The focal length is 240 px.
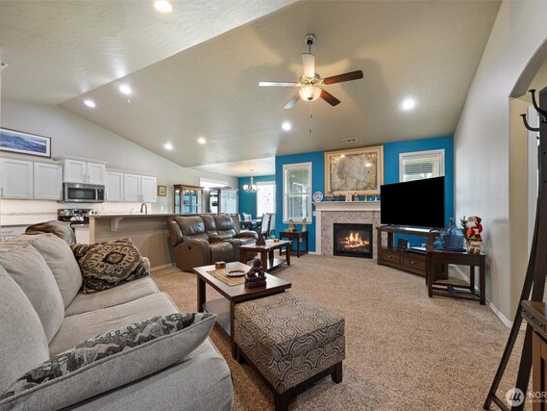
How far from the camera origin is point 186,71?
3.81m

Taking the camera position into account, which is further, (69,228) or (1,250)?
(69,228)

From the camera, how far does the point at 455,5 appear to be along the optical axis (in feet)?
7.72

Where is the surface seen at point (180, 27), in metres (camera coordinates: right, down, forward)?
(-0.95, -1.83, 2.53)

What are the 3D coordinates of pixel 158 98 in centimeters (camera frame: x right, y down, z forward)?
(-214, -199, 461)

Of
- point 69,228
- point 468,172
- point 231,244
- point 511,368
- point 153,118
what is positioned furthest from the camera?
point 153,118

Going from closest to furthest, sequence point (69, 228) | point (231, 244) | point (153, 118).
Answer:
point (69, 228) → point (231, 244) → point (153, 118)

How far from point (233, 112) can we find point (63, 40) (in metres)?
2.43

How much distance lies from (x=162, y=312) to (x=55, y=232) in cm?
163

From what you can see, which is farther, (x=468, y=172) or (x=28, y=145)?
(x=28, y=145)

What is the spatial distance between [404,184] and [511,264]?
2.19 meters

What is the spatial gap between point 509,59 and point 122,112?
6.38 metres

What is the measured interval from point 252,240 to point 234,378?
3.44 meters

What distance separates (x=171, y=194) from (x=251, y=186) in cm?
279

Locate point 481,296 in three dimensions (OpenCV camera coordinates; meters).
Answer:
(2.30, 1.01, 2.52)

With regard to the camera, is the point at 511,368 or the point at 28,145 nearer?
the point at 511,368

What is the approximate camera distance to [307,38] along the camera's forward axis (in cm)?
285

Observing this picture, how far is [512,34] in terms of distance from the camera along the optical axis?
2003 mm

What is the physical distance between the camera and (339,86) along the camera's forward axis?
12.1 feet

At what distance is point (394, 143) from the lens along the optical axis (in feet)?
16.3

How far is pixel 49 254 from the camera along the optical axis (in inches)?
65.0

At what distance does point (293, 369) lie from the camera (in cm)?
128

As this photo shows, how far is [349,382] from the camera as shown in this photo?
4.87ft
